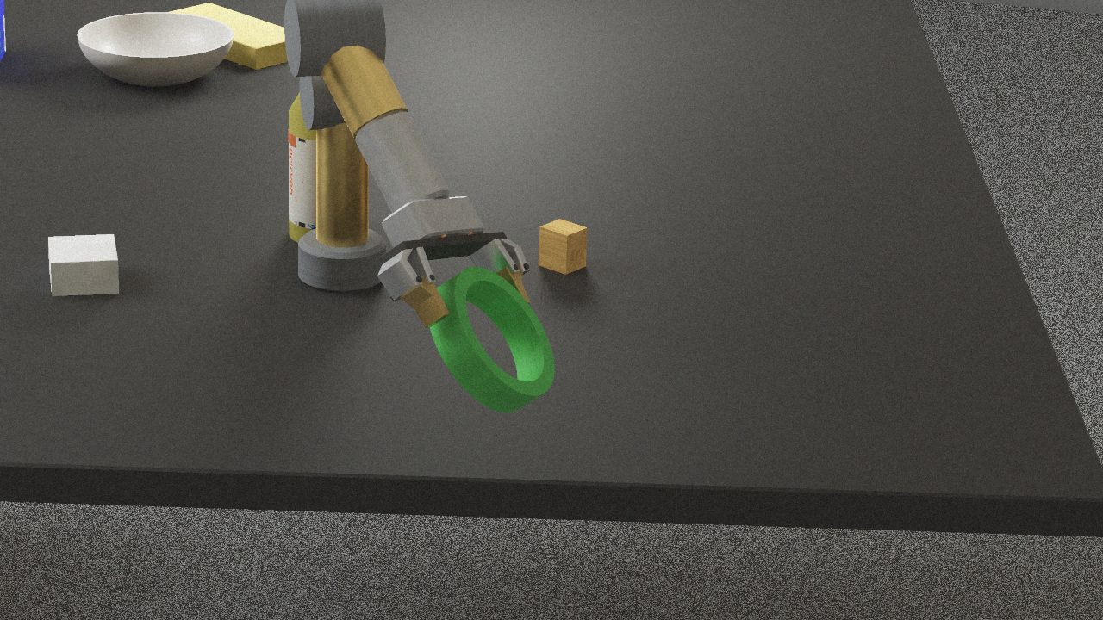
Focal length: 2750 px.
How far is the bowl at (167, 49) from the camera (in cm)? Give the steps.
Physical size ≈ 14.2 cm
Edge pixels: (81, 49), (229, 49)
Size in pixels = 229 - 81 = 148 px
Depth = focal length * physical size / size in pixels = 2750 * 14.2 / 148 = 263.9 cm
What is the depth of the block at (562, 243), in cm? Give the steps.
Physical size ≈ 4.3 cm
Edge pixels: (561, 272), (563, 220)
Size in pixels = sqrt((563 - 561)^2 + (272 - 220)^2) = 52 px
Depth = focal length * physical size / size in pixels = 2750 * 4.3 / 52 = 227.4 cm
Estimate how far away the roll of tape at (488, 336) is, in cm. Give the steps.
Physical size ≈ 9.5 cm
Edge pixels: (450, 279), (531, 400)
Size in pixels = sqrt((531 - 450)^2 + (400 - 279)^2) = 146 px
Depth = focal length * physical size / size in pixels = 2750 * 9.5 / 146 = 178.9 cm
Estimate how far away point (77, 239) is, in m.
2.211
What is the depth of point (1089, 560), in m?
3.469
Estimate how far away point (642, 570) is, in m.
3.404
